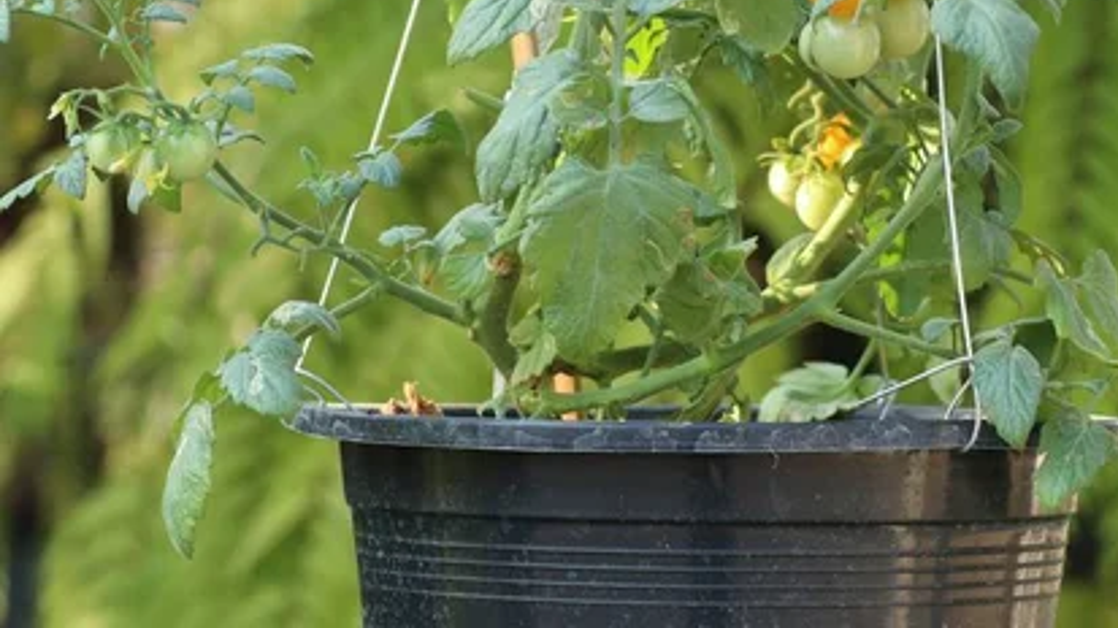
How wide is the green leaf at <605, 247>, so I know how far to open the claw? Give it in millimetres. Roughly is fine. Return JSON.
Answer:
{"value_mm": 66}
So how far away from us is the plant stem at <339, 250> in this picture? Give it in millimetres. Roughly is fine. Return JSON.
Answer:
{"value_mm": 1113}
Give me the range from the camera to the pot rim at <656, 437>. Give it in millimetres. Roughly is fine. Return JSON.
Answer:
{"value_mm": 1059}
